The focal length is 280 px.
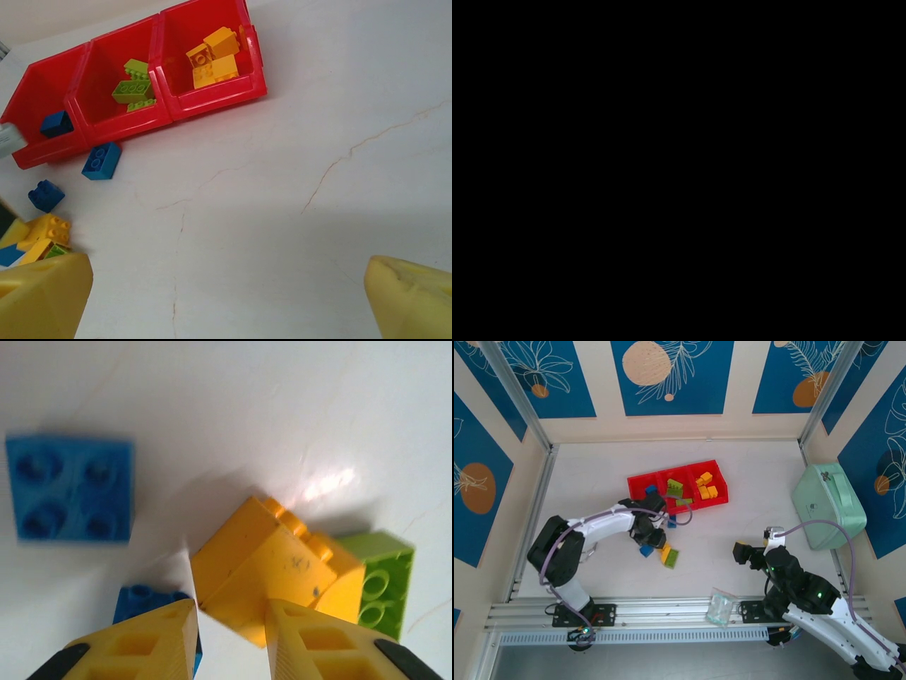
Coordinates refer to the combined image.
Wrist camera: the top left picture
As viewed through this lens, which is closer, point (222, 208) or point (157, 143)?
point (222, 208)

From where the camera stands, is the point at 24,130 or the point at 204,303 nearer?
the point at 204,303

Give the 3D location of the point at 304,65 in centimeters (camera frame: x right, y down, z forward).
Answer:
(10.6, -13.7, 36.7)

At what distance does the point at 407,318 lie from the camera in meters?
0.074

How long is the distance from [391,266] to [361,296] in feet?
0.518

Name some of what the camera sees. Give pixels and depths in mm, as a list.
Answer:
- blue brick (55, 124): 416 mm

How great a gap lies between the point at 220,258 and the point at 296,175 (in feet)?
0.369

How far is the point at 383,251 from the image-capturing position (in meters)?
0.224

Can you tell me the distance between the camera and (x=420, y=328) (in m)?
0.069

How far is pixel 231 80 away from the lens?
0.324m

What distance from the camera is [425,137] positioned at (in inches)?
10.40

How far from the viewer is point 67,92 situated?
363 millimetres

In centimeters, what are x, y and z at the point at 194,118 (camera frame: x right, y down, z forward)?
(-4.1, -7.0, 37.8)

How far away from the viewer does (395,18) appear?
0.364 meters

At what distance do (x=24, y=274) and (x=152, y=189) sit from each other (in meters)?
0.261

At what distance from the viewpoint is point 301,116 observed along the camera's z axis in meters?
0.323

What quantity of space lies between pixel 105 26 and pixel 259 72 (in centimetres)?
51.9
